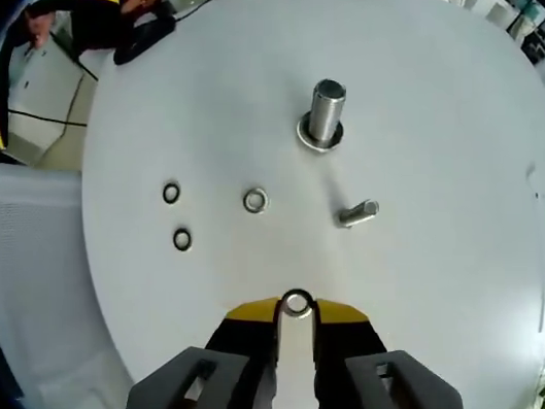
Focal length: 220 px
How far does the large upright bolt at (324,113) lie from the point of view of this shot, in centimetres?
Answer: 11.9 cm.
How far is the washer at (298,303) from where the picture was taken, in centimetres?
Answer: 11.8 cm.
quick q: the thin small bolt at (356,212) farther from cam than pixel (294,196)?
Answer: No.
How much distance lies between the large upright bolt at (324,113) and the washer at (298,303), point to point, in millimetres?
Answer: 113 mm.
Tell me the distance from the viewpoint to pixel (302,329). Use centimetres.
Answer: 14.6 cm.
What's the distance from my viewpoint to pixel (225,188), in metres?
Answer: 0.170 m.
